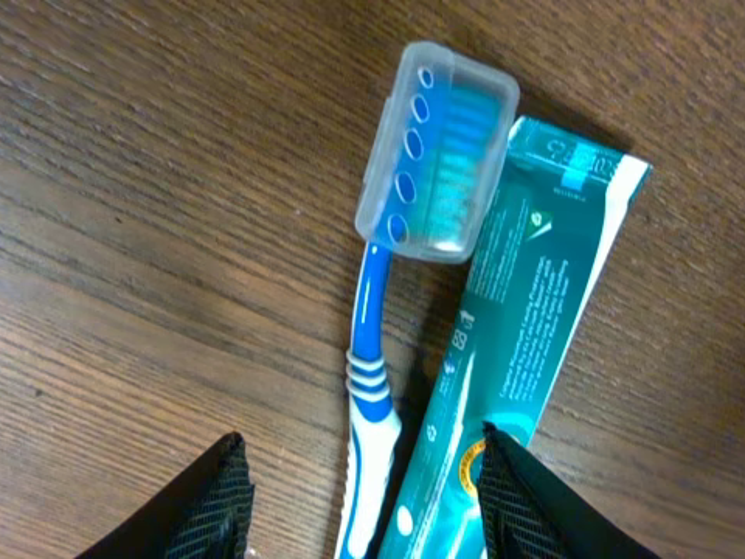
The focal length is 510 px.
the blue toothbrush located at (438, 154) relative offset (hand frame) ... 1 cm to the right, 5 cm up and 2 cm forward
the teal toothpaste tube located at (570, 184) depth along approach from the gripper tips ... 3 cm
in-plane offset from the gripper axis to the teal toothpaste tube located at (570, 184) ... 4 cm to the right and 5 cm up
